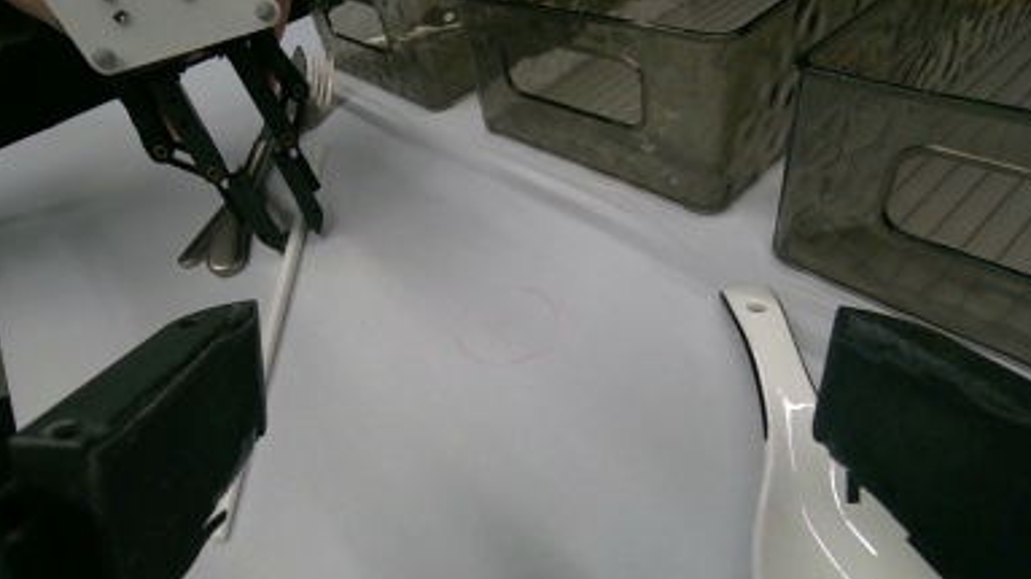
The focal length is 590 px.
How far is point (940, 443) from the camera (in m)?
0.067
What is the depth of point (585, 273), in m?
0.236
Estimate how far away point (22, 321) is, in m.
0.299
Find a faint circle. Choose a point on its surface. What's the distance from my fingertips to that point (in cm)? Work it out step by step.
Where the fingertips would meet: at (524, 311), depth ≈ 11.2 cm
Faint circle: at (510, 321), depth ≈ 22.6 cm
Forward = object depth - fingertip depth = 22.6 - 11.2 = 11.4 cm
Right of the fingertips ≈ 0.3 cm
Down from the fingertips ≈ 1.1 cm
Total distance = √(forward² + right² + down²) = √(11.4² + 0.3² + 1.1²) = 11.5 cm
